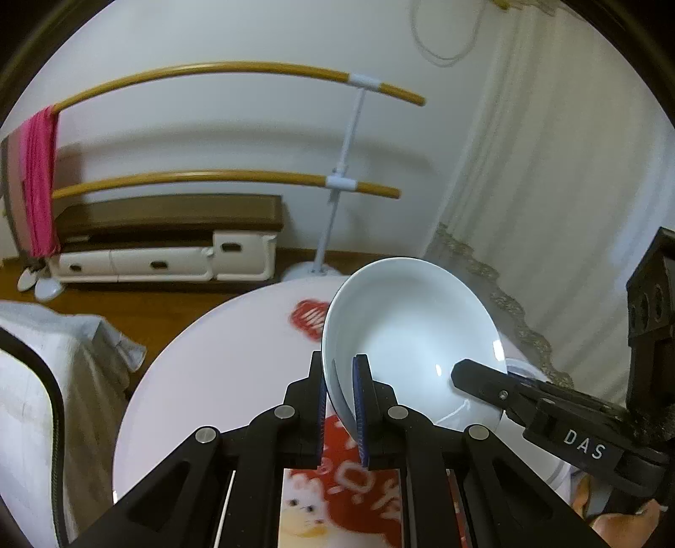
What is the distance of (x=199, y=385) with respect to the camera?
0.25 meters

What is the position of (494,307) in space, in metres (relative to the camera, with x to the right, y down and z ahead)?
(0.749, 0.066, 1.105)

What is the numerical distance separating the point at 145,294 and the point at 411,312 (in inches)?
57.49

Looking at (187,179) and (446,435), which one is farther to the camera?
(187,179)

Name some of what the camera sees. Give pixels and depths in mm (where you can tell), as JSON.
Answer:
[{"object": "wooden-railed drying rack", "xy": [236, 67]}, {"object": "round table", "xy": [220, 358], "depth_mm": 279}, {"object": "white bowl", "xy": [405, 337], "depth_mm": 170}, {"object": "pink cloth", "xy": [40, 186]}, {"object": "lace curtain", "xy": [549, 190]}]

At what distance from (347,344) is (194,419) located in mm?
197

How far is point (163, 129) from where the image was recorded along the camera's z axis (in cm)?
89.8

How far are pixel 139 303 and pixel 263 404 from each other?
128.5 cm

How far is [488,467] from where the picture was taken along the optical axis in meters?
0.05

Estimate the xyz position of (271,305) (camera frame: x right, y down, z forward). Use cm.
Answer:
(-9.5, 1.7, 35.8)

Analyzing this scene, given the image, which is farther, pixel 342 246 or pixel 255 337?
pixel 342 246

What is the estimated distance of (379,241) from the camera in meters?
1.74

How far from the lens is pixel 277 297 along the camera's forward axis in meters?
0.37

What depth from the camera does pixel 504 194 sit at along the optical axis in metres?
1.01

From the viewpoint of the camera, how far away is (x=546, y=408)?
0.260 feet

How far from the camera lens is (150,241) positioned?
3.261 ft

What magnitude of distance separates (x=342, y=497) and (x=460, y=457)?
19.4cm

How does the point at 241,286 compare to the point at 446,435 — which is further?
the point at 241,286
